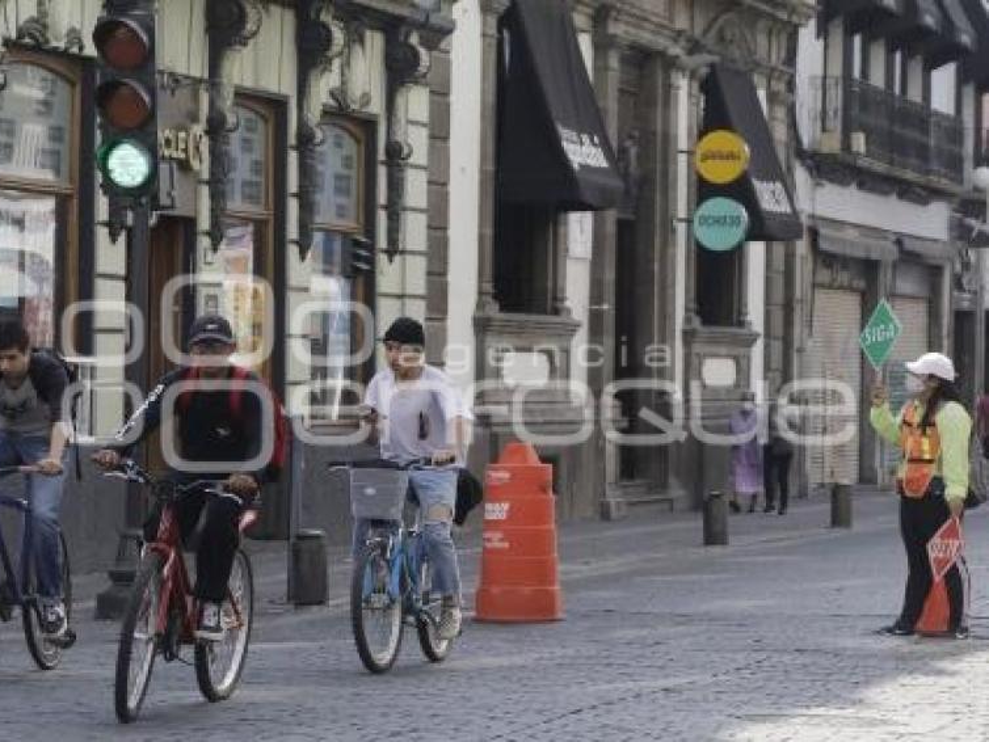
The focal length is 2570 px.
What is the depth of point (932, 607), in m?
14.969
